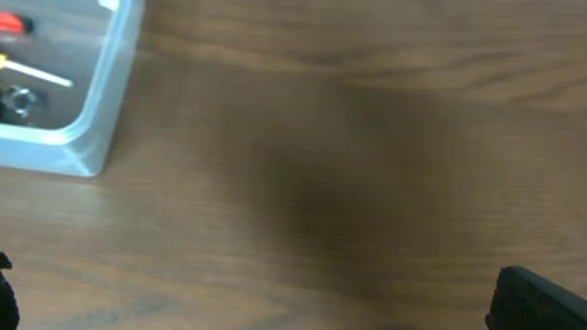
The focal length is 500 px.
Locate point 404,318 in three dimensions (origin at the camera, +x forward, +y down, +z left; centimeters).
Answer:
(34.9, 10.1, -7.3)

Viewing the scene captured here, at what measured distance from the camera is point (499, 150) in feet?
1.340

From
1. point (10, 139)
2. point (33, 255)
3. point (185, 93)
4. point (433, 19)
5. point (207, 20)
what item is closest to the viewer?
point (10, 139)

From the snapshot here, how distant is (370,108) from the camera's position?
1.320 feet

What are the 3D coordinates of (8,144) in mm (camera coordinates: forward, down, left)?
(263, -11, 158)

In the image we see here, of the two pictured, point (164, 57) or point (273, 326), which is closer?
point (273, 326)

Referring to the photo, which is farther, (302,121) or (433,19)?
(433,19)

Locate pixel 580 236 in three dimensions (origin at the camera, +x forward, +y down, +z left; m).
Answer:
(0.393, 0.052, -0.211)

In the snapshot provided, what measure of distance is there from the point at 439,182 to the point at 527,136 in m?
0.090

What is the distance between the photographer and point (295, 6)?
0.426 meters

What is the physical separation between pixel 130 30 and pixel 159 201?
0.125 metres

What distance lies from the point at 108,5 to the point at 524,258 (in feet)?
1.228

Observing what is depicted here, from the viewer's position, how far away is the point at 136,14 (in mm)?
360

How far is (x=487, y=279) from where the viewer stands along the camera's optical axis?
36.9cm

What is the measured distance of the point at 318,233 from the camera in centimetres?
36.0

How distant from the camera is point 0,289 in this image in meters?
0.090

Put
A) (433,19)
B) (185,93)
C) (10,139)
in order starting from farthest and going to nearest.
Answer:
(433,19) > (185,93) > (10,139)

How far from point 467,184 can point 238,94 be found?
0.188m

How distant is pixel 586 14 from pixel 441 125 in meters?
0.199

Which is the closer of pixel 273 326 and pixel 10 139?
pixel 10 139

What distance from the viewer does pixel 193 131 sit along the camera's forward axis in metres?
0.370

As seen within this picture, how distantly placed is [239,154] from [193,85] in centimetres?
6.8

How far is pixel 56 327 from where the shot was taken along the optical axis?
1.013 ft
